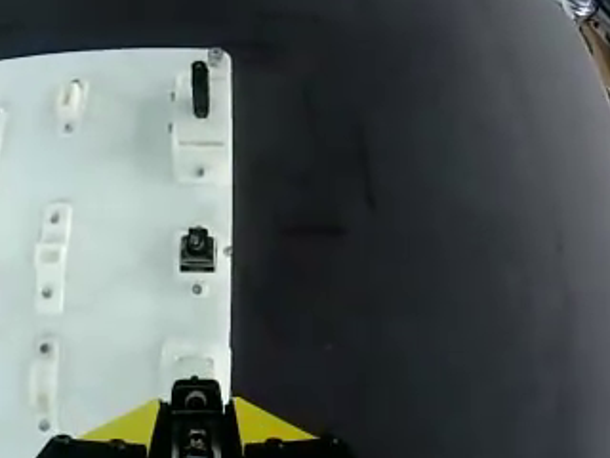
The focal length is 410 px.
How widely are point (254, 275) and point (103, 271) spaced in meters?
0.079

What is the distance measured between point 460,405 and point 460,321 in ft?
0.175

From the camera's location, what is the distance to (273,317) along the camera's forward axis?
21.0 cm

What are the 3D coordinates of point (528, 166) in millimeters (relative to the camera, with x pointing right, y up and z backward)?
(185, 52, -290)

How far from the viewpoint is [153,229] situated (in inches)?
7.78

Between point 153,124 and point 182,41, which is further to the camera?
point 182,41

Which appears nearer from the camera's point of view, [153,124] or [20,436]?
[20,436]

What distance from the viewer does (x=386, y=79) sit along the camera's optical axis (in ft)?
0.891

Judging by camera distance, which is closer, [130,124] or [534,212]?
[130,124]

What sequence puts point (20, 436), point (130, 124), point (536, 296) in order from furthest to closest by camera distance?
1. point (536, 296)
2. point (130, 124)
3. point (20, 436)

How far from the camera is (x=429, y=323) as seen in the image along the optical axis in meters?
0.233

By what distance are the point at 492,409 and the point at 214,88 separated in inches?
10.37

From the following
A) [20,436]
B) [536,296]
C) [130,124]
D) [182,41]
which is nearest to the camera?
[20,436]

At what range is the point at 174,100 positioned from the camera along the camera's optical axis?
0.198 metres

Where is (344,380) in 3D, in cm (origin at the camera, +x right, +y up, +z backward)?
(2.4, -8.2, -21.2)

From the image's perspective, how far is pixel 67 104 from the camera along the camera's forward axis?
18.9 centimetres

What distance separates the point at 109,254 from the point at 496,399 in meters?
0.258

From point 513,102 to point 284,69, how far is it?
0.667 feet

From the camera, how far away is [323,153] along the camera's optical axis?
0.242 m

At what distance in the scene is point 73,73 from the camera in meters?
0.208

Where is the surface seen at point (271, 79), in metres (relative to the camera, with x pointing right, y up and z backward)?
(-0.018, 0.096, -0.248)

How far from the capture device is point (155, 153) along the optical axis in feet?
0.682

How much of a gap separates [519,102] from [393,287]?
21.6cm
